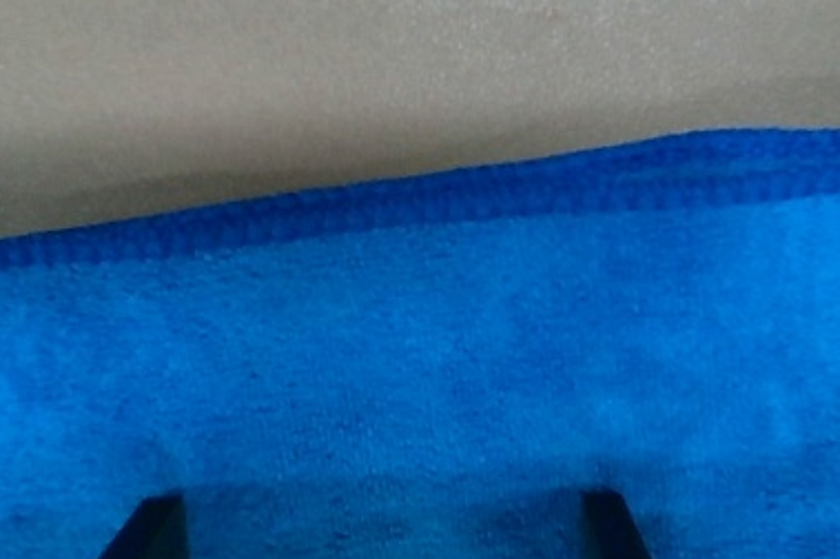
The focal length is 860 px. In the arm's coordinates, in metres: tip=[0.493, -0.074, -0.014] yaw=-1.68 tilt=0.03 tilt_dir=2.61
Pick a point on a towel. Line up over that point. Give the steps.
Towel: pixel (612, 347)
Where the gripper would land: (383, 526)
Gap right in the picture ≈ 0.040 m
Gap up in the picture ≈ 0.039 m
Picture right, in the arm's axes = (cos(yaw), sin(yaw)) = (cos(-1.68), sin(-1.68)) = (-0.109, -0.994)
Picture up, in the arm's axes = (-sin(yaw), cos(yaw)) = (0.994, -0.109)
Move = gap right × picture right + gap up × picture up = 0.040 × (-0.109, -0.994) + 0.039 × (0.994, -0.109) = (0.034, -0.044) m
Target = tip + move = (0.493, -0.074) + (0.034, -0.044) = (0.527, -0.118) m
Length of the move = √(0.034² + (-0.044)²) = 0.056 m
Already lined up (within 0.02 m)? 0.056 ≥ 0.02, so no
